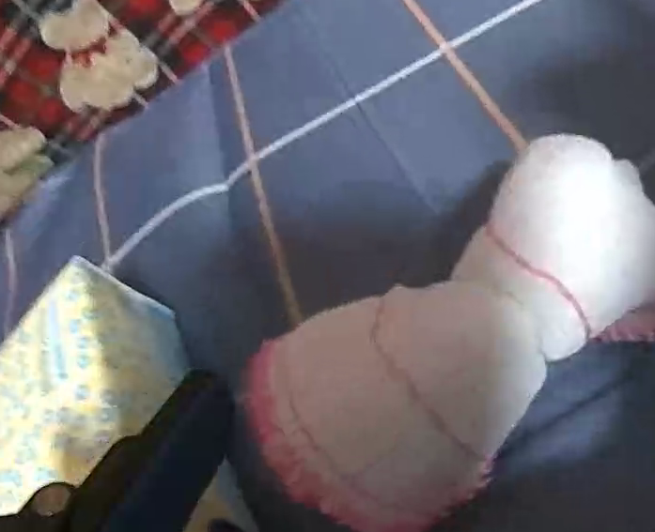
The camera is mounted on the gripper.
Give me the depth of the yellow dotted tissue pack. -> ~5.7 inches
